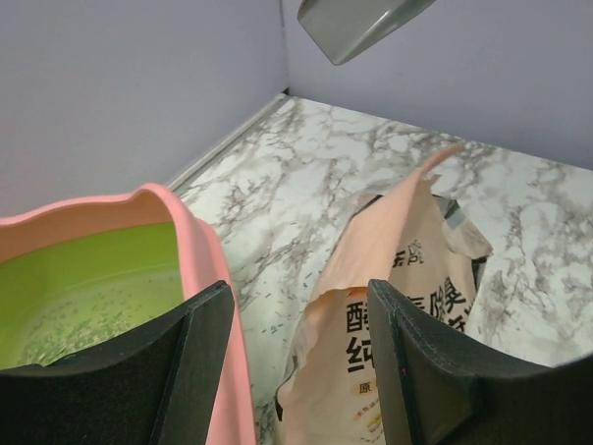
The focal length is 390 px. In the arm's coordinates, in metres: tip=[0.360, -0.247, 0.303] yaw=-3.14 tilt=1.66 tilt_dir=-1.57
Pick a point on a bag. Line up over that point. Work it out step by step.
Bag: at (326, 398)
Going straight down, the gripper lands at: (312, 422)
Gap right in the picture ≈ 0.009 m
Gap up in the picture ≈ 0.010 m
Picture right, in the arm's axes = (cos(yaw), sin(yaw)) = (cos(-3.14), sin(-3.14)) = (-1.000, -0.002)
Picture up, in the arm's axes = (-sin(yaw), cos(yaw)) = (0.002, -1.000)
Move = gap right * picture right + gap up * picture up = 0.009 * (-1.000, -0.002) + 0.010 * (0.002, -1.000) = (-0.009, -0.010) m
Goal = tip + move = (0.360, -0.247) + (-0.009, -0.010) = (0.351, -0.257) m
Length of the move = sqrt((-0.009)^2 + (-0.010)^2) = 0.013 m
Lined up before moving (within 0.02 m)? 0.013 < 0.02, so yes
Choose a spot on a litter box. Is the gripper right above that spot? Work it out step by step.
Litter box: at (94, 265)
Going straight down, the gripper lands at: (312, 422)
Gap right in the picture ≈ -0.282 m
Gap up in the picture ≈ 0.229 m
Picture right, in the arm's axes = (cos(yaw), sin(yaw)) = (cos(-3.14), sin(-3.14)) = (-1.000, -0.002)
Picture up, in the arm's axes = (-sin(yaw), cos(yaw)) = (0.002, -1.000)
Move = gap right * picture right + gap up * picture up = -0.282 * (-1.000, -0.002) + 0.229 * (0.002, -1.000) = (0.282, -0.228) m
Goal = tip + move = (0.360, -0.247) + (0.282, -0.228) = (0.642, -0.475) m
Length of the move = sqrt(0.282^2 + (-0.228)^2) = 0.363 m
Lined up (within 0.02 m)? 0.363 >= 0.02, so no
